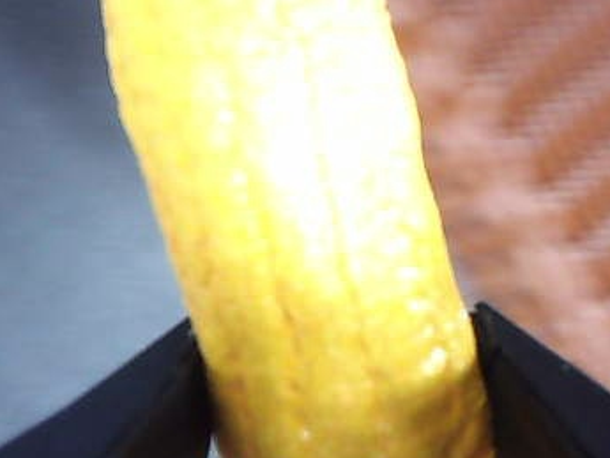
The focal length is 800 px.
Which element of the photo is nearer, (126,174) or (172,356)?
(172,356)

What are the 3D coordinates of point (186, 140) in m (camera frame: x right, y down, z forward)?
(-0.018, -0.013, 0.122)

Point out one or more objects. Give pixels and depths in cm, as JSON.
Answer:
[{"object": "corn cob", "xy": [297, 188], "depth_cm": 12.2}]

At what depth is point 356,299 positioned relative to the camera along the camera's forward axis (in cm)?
12.6

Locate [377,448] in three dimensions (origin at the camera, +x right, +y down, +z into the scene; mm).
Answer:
(12, 35, 132)

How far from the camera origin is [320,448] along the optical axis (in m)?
0.133

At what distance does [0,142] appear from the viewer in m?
0.360

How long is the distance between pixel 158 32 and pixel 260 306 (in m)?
0.045

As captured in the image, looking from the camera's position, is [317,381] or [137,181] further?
[137,181]

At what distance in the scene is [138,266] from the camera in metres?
0.362

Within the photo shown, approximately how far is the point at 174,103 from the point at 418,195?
41 mm

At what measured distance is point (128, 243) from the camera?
0.363 meters

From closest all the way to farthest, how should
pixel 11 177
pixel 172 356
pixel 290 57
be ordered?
1. pixel 290 57
2. pixel 172 356
3. pixel 11 177

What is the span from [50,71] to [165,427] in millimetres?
278

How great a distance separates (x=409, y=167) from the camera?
0.127 m

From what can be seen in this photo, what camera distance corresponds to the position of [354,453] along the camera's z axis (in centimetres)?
13.2

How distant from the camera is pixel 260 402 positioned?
0.441 ft

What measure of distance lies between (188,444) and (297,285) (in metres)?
0.037
